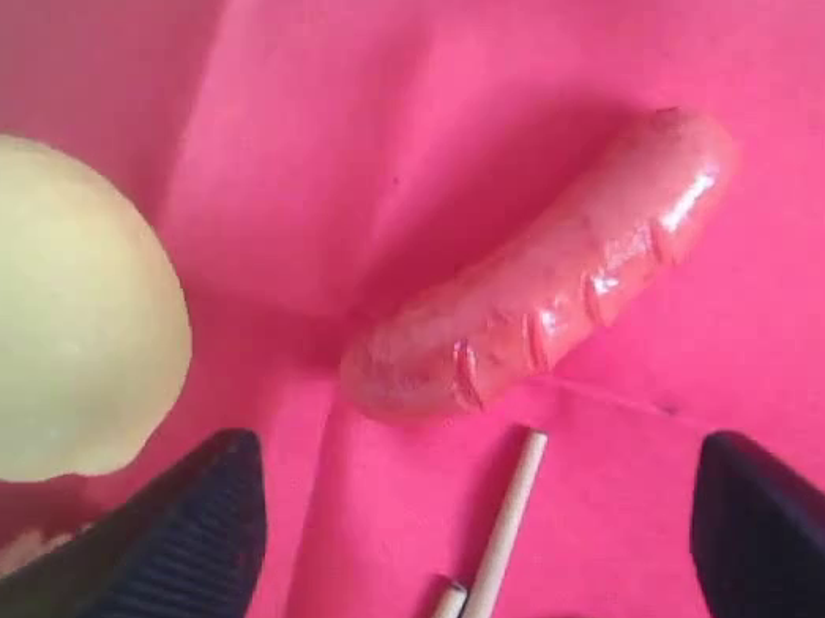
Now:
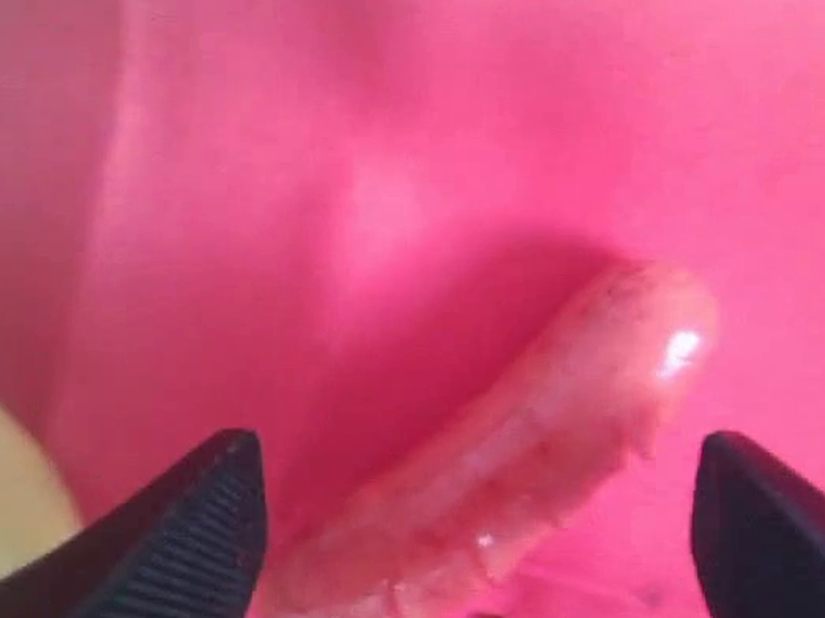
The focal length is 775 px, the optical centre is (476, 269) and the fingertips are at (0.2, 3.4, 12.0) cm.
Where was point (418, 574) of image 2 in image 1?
[487, 346]
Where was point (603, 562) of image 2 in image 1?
[631, 377]
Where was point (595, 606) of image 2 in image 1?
[622, 417]
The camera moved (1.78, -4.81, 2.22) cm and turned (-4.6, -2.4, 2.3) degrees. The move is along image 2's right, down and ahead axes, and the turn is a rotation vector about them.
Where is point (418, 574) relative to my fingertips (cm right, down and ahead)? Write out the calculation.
Same point in image 1: (487, 346)
Lens distortion: small
With the camera's turn undone = (487, 346) rotated by (4.6, 2.4, -2.3) degrees = (521, 282)
Disparity in y = 282 - 574 = -292 px
Pixels from centre = 282 - 269 = 13 px
Depth = (focal length * move down - pixels from centre * move ahead) / disparity = (775 * (-4.81) - 13 * 2.22) / (-292) = (-3727.75 - 28.86) / (-292) = -3756.61 / (-292) = 12.9 cm
Right of the camera = (x - centre x) * depth / focal length = (418 - 476) * 12.9 / 775 = -1.0 cm
Down from the camera = (y - centre y) * depth / focal length = (574 - 269) * 12.9 / 775 = 5.1 cm
Offset = (right, down, depth) - fingertips = (-1.0, 5.1, 12.9) - (0.2, 3.4, 12.0) = (-1.2, 1.7, 0.9) cm
Between the fingers? no
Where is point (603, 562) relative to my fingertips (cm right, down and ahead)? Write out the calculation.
Same point in image 1: (631, 377)
Lens distortion: small
With the camera's turn undone = (631, 377) rotated by (4.6, 2.4, -2.3) degrees = (667, 308)
Disparity in y = 308 - 562 = -254 px
Pixels from centre = 308 - 269 = 39 px
Depth = (focal length * move down - pixels from centre * move ahead) / disparity = (775 * (-4.81) - 39 * 2.22) / (-254) = (-3727.75 - 86.58) / (-254) = -3814.33 / (-254) = 15.0 cm
Right of the camera = (x - centre x) * depth / focal length = (603 - 476) * 15.0 / 775 = 2.5 cm
Down from the camera = (y - centre y) * depth / focal length = (562 - 269) * 15.0 / 775 = 5.7 cm
Offset = (right, down, depth) - fingertips = (2.5, 5.7, 15.0) - (0.2, 3.4, 12.0) = (2.3, 2.3, 3.0) cm
Between the fingers? no
